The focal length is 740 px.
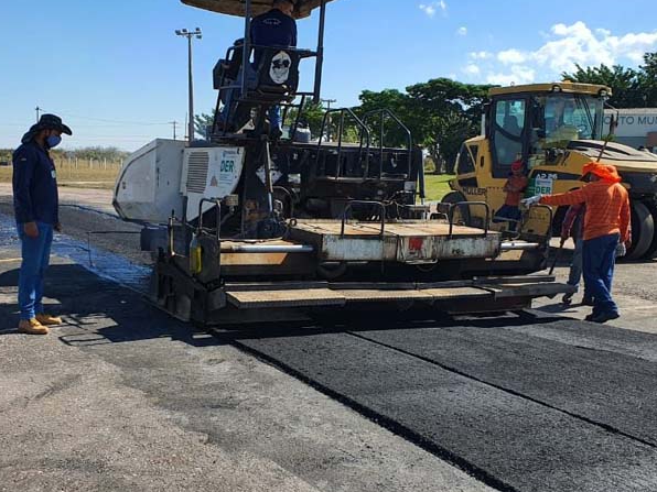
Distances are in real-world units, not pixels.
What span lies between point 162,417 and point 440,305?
10.9 feet

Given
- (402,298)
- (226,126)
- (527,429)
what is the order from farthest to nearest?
(226,126) → (402,298) → (527,429)

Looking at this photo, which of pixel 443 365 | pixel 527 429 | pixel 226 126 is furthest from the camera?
pixel 226 126

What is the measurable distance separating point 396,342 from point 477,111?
58527mm

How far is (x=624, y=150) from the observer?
42.3 feet

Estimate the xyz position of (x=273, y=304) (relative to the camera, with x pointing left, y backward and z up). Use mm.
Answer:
(430, -5779, -456)

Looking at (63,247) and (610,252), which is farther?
(63,247)

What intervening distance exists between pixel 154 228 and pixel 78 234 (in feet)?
19.1

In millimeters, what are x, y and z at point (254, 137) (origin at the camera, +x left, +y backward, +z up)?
(740, -7302, 1082)

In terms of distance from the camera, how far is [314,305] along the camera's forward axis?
5936 mm

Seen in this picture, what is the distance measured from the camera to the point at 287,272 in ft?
20.6

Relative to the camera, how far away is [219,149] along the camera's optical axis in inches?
290

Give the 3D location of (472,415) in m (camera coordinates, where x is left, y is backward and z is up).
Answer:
(-0.83, -4.41, -0.98)

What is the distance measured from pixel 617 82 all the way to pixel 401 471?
62.6m

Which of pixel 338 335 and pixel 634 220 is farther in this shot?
pixel 634 220

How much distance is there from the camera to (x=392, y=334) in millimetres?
6285

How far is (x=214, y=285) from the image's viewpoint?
611 cm

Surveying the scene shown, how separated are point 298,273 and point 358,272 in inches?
32.8

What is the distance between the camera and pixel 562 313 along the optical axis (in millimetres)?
7978

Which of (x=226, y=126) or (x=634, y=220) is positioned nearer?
(x=226, y=126)

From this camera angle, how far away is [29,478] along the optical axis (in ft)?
10.9

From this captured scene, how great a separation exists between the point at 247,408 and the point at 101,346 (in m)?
1.88

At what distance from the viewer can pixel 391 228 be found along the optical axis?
704cm
